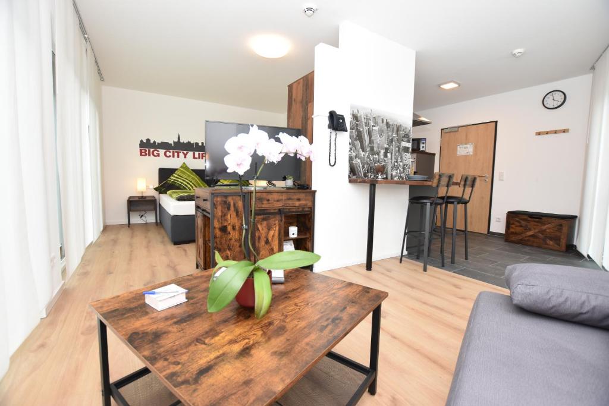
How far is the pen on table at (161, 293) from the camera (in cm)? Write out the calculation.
Opposite edges: (143, 293), (186, 291)
Physical size ≈ 15.8 cm
Size in the image = √((186 - 143)² + (293 - 291)²) = 43 px
Focal length ≈ 280 px
Depth = focal length × physical size / size in the image = 280 × 15.8 / 43 = 102.9 cm
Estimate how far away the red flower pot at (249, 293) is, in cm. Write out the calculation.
Opposite edges: (269, 270), (247, 308)
Physical size ≈ 15.3 cm
Size in the image = √((269 - 247)² + (308 - 270)²) = 44 px
Depth = focal length × physical size / size in the image = 280 × 15.3 / 44 = 97.4 cm
